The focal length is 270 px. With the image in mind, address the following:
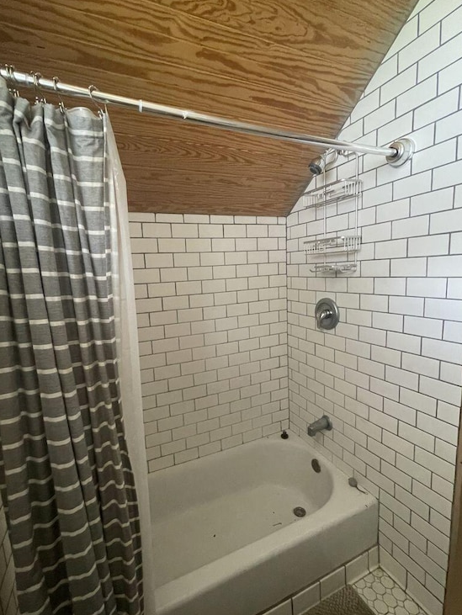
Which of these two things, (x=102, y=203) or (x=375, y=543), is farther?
(x=375, y=543)

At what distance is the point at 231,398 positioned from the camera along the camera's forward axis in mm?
1812

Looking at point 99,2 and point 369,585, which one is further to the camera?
point 369,585

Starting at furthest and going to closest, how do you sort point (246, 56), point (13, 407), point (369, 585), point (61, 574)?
point (369, 585)
point (246, 56)
point (61, 574)
point (13, 407)

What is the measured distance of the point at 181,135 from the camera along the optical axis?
1160 mm

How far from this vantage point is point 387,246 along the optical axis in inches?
47.0

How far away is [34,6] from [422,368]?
175 centimetres

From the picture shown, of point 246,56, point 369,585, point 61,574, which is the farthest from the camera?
point 369,585

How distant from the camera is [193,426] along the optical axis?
1.72 m

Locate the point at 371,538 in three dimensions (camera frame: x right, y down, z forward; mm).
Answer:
(698, 1154, 1323)

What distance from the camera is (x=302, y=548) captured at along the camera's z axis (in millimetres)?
1135

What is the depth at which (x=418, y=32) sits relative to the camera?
3.36ft

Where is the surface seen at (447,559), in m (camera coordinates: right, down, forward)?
(0.85, 1.00, 1.06)

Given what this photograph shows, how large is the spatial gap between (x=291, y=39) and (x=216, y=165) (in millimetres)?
527

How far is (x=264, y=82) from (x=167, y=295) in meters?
1.09

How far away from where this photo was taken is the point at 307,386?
70.4 inches

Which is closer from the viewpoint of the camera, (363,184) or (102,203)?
(102,203)

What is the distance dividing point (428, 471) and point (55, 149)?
5.55 ft

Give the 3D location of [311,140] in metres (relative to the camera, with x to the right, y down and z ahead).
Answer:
(0.28, -0.58, 0.96)

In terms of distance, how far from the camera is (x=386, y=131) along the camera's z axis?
3.83 ft

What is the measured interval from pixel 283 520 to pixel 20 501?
1.52 meters

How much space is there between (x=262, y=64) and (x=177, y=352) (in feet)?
4.63

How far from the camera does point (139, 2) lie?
801 millimetres
